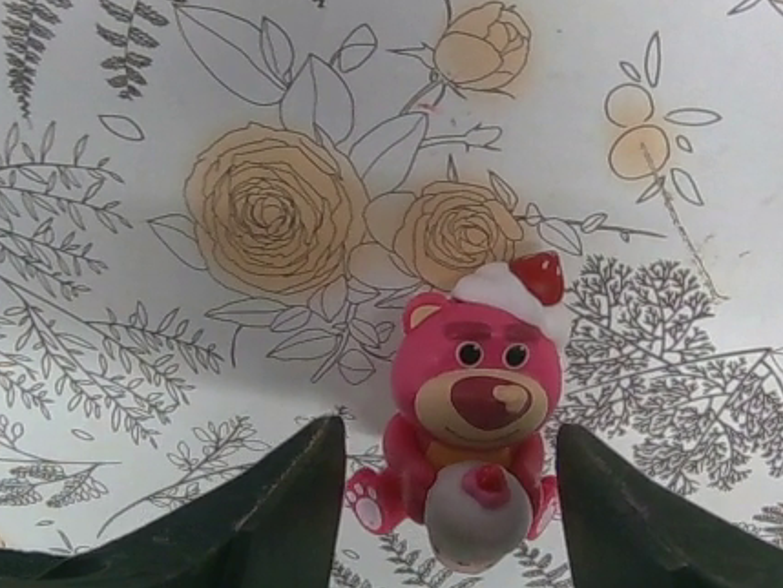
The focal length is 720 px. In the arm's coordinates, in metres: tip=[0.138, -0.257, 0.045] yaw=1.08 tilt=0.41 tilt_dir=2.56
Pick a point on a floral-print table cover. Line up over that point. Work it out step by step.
Floral-print table cover: at (196, 134)
Where the gripper would land: (448, 436)
Gap right in the picture ≈ -0.053 m
Gap up in the picture ≈ 0.056 m
Picture right, in the arm's axes = (cos(yaw), sin(yaw)) = (cos(1.08), sin(1.08)) = (0.471, 0.882)
Picture up, in the arm's axes = (-sin(yaw), cos(yaw)) = (-0.882, 0.471)
Move = gap right × picture right + gap up × picture up = -0.053 × (0.471, 0.882) + 0.056 × (-0.882, 0.471) = (-0.074, -0.020) m
Goal = tip + move = (0.138, -0.257) + (-0.074, -0.020) = (0.064, -0.277) m
Length of the move = √((-0.074)² + (-0.020)²) = 0.077 m
Already lined up (within 0.02 m)? 0.077 ≥ 0.02, so no
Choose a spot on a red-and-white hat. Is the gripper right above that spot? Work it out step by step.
Red-and-white hat: at (528, 287)
Where the gripper would land: (448, 436)
Gap right in the picture ≈ 0.017 m
Gap up in the picture ≈ 0.030 m
Picture right, in the arm's axes = (cos(yaw), sin(yaw)) = (cos(1.08), sin(1.08)) = (0.471, 0.882)
Picture up, in the arm's axes = (-sin(yaw), cos(yaw)) = (-0.882, 0.471)
Move = gap right × picture right + gap up × picture up = 0.017 × (0.471, 0.882) + 0.030 × (-0.882, 0.471) = (-0.018, 0.029) m
Goal = tip + move = (0.138, -0.257) + (-0.018, 0.029) = (0.120, -0.228) m
Length of the move = √((-0.018)² + 0.029²) = 0.034 m
Lined up (within 0.02 m)? 0.034 ≥ 0.02, so no
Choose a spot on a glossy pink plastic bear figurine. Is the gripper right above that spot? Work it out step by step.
Glossy pink plastic bear figurine: at (479, 360)
Where the gripper would land: (448, 436)
Gap right in the picture ≈ 0.006 m
Gap up in the picture ≈ 0.021 m
Picture right, in the arm's axes = (cos(yaw), sin(yaw)) = (cos(1.08), sin(1.08)) = (0.471, 0.882)
Picture up, in the arm's axes = (-sin(yaw), cos(yaw)) = (-0.882, 0.471)
Move = gap right × picture right + gap up × picture up = 0.006 × (0.471, 0.882) + 0.021 × (-0.882, 0.471) = (-0.016, 0.015) m
Goal = tip + move = (0.138, -0.257) + (-0.016, 0.015) = (0.122, -0.242) m
Length of the move = √((-0.016)² + 0.015²) = 0.022 m
Lined up (within 0.02 m)? 0.022 ≥ 0.02, so no
